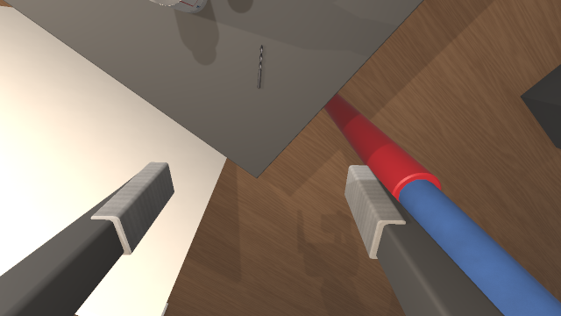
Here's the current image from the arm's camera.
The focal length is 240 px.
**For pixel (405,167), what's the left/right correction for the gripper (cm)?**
24.2 cm to the right

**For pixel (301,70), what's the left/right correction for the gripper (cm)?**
3.9 cm to the right

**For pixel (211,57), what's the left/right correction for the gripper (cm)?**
9.3 cm to the left

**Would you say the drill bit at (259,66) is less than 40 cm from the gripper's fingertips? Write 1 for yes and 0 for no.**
1

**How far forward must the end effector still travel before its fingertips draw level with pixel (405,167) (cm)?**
29.9 cm

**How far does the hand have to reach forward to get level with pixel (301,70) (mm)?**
285 mm

